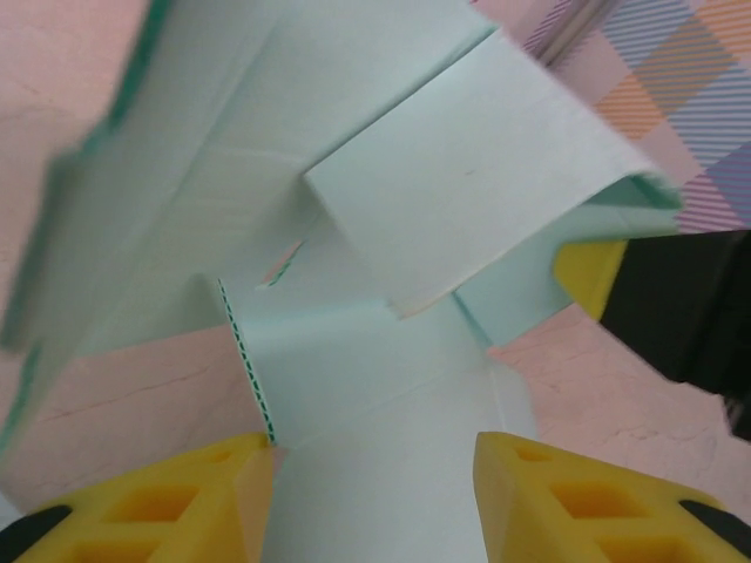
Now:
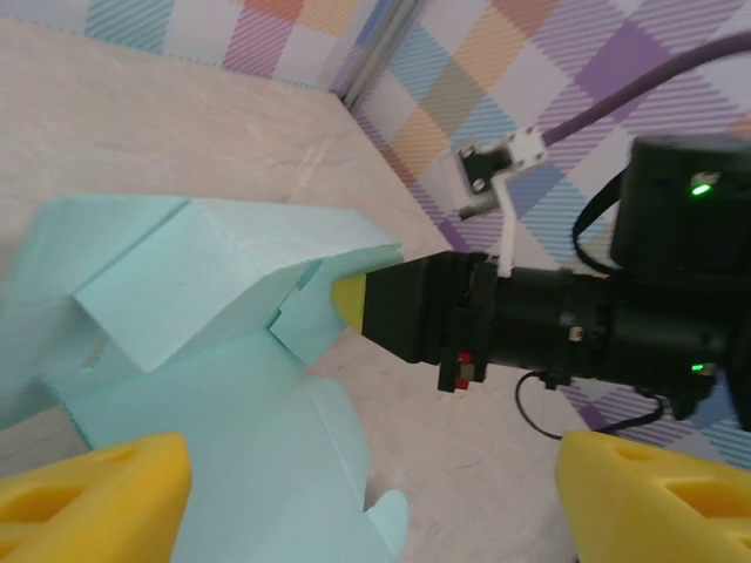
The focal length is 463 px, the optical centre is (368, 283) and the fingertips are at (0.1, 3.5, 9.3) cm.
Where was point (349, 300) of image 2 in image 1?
[583, 273]
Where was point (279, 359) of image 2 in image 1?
[460, 329]
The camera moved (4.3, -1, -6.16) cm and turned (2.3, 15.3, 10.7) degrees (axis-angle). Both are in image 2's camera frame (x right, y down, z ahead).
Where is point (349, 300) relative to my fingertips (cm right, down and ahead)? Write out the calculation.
Same point in image 1: (583, 273)
Lens distortion: small
With the camera's turn undone = (583, 273) rotated by (-2.3, -15.3, -10.7) degrees = (443, 266)
Disparity in x = 443 - 349 = 94 px
Pixels from centre = 443 - 368 = 75 px
Depth = (focal length * move right - pixels from centre * move ahead) / disparity = (463 * 4.3 - 75 * (-6.16)) / 94 = (1990.9 - (-462)) / 94 = 2452.9 / 94 = 26.1 cm
Right of the camera = (x - centre x) * depth / focal length = (349 - 368) * 26.1 / 463 = -1.1 cm
Down from the camera = (y - centre y) * depth / focal length = (300 - 283) * 26.1 / 463 = 1.0 cm
From the fingertips = (right, down, depth) - fingertips = (-1.1, 1.0, 26.1) - (0.1, 3.5, 9.3) = (-1.2, -2.5, 16.8) cm
Between the fingers? no
